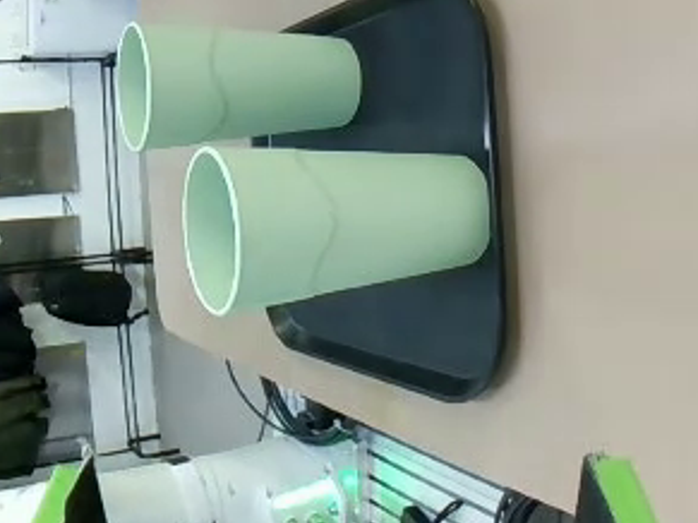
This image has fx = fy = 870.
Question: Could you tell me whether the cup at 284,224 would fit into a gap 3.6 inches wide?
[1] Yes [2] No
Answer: 1

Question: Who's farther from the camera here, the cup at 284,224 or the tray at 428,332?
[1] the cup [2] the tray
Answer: 2

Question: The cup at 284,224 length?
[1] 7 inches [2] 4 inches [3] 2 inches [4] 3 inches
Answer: 1

